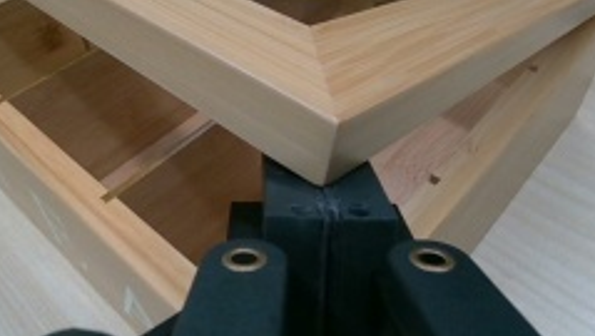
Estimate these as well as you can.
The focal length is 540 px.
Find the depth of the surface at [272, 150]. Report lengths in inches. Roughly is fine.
The camera is 3 inches from the surface at [272, 150].

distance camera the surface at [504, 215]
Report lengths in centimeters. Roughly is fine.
Looks like 25 centimeters.

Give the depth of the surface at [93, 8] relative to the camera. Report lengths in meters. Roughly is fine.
It's roughly 0.11 meters from the lens.

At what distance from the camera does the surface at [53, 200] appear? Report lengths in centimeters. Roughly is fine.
It's roughly 17 centimeters from the lens.

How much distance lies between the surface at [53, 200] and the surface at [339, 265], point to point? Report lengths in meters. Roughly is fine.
I get 0.13 meters.

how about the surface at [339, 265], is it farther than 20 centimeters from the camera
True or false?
False

